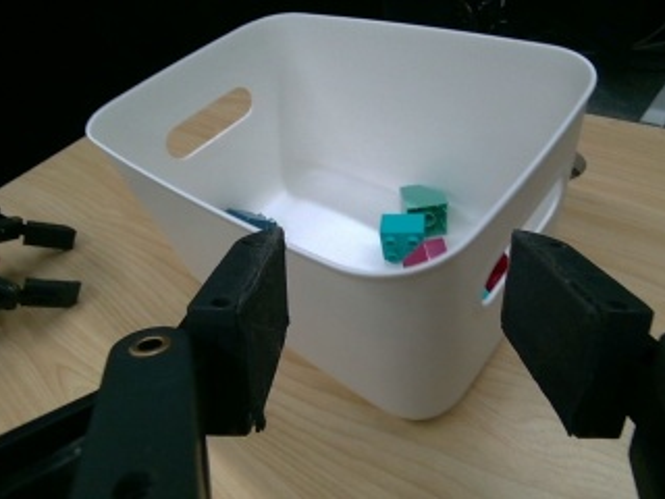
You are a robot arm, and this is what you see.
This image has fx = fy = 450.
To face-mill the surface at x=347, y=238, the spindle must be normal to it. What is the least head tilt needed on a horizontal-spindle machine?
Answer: 88°.
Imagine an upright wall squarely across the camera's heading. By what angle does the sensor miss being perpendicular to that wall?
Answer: 45°.
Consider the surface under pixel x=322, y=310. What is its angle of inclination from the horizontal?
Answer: 87°.
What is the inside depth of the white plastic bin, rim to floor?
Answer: 0.141 m.
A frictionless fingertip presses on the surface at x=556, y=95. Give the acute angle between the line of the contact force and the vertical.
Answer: 84°.
